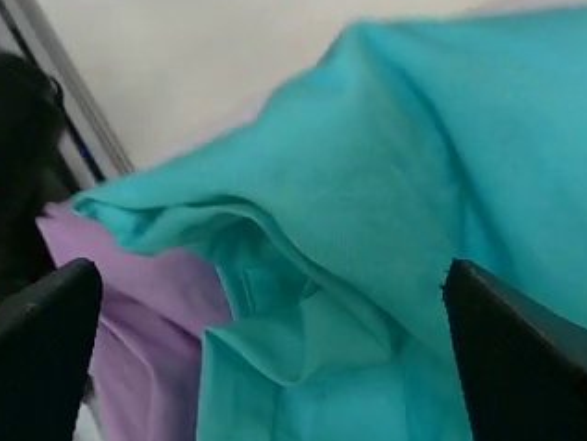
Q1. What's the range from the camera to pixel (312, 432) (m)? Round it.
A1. 0.24

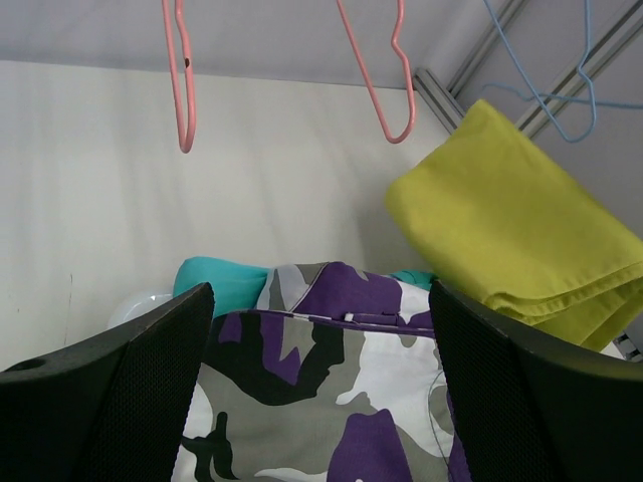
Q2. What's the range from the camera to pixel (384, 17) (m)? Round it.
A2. 0.76

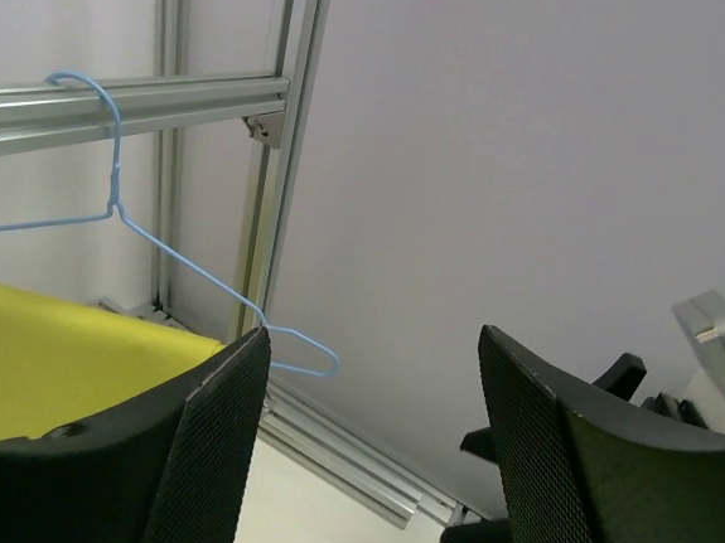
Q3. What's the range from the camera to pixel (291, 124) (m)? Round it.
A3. 0.51

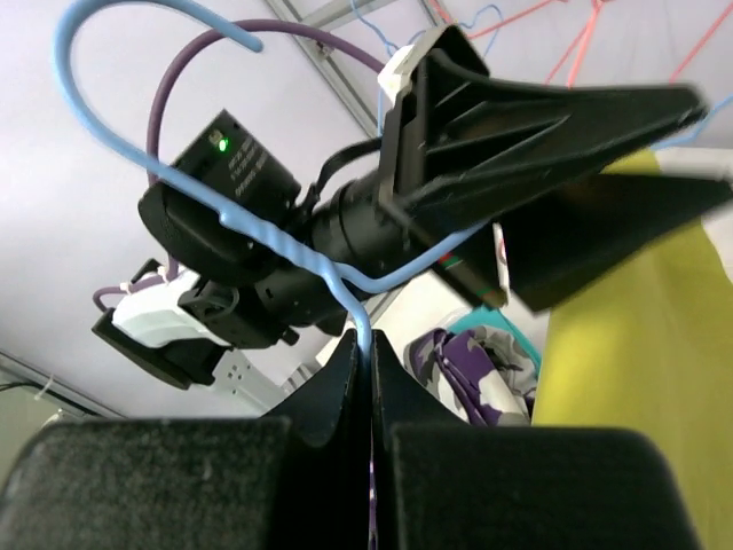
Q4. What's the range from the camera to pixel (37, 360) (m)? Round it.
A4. 0.72

